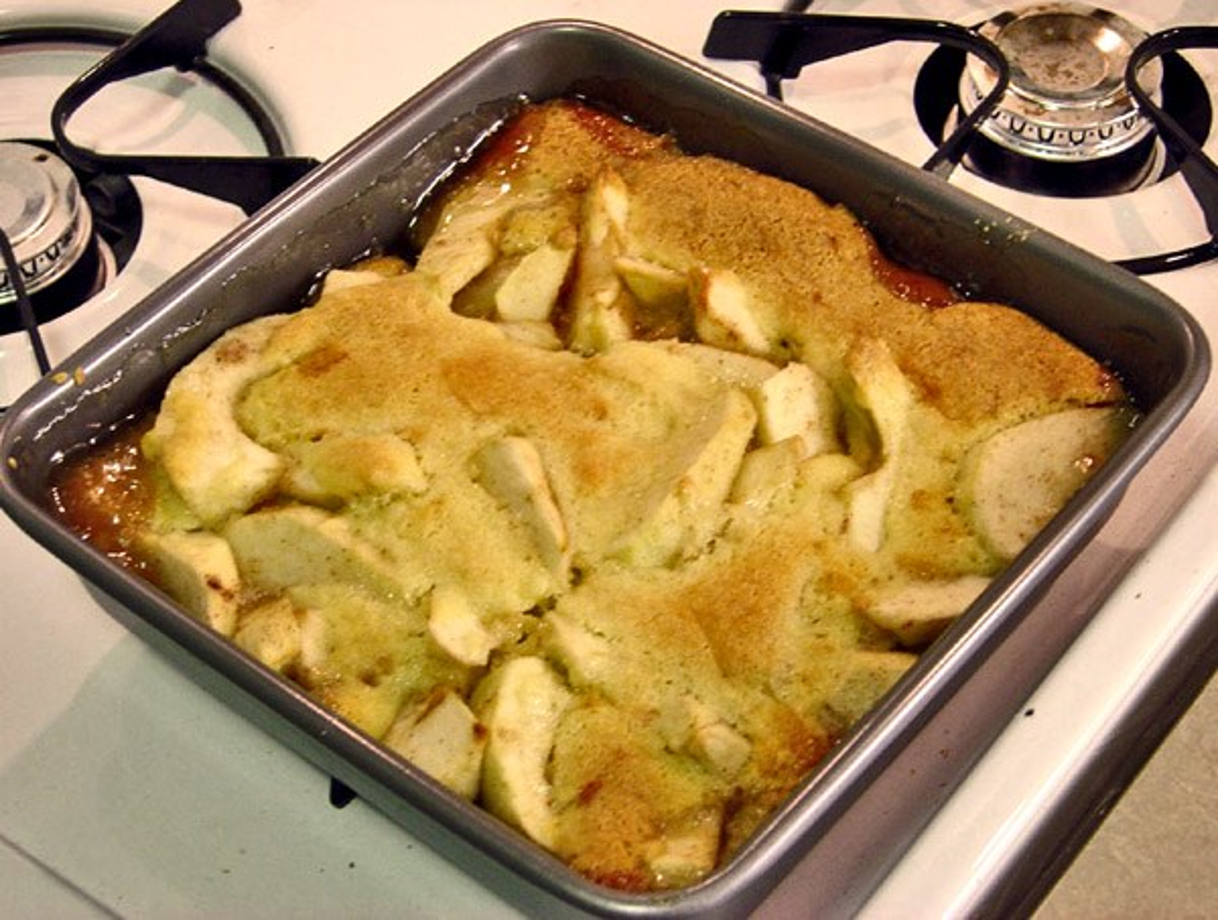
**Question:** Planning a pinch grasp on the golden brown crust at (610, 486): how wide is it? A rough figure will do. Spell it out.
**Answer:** Eight inches.

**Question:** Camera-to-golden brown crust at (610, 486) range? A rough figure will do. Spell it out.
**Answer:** Twenty-three inches.

